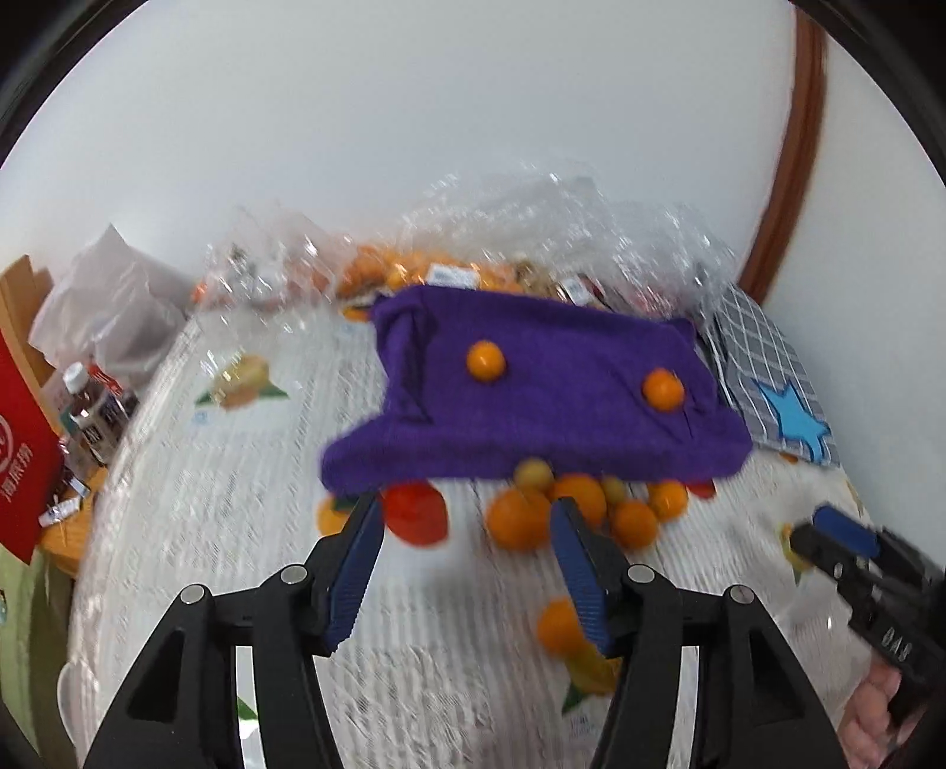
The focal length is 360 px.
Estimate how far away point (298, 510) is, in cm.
20.8
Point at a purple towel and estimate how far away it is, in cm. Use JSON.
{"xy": [566, 401], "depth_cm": 31.6}
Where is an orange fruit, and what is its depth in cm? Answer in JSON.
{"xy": [583, 490], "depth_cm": 22.1}
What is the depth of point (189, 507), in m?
0.189
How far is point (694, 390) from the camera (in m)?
0.353
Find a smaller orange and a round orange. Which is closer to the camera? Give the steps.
Smaller orange: at (484, 359), depth ~ 30.1 cm
Round orange: at (635, 527), depth ~ 21.1 cm
Depths: 21.1 < 30.1
Answer: round orange
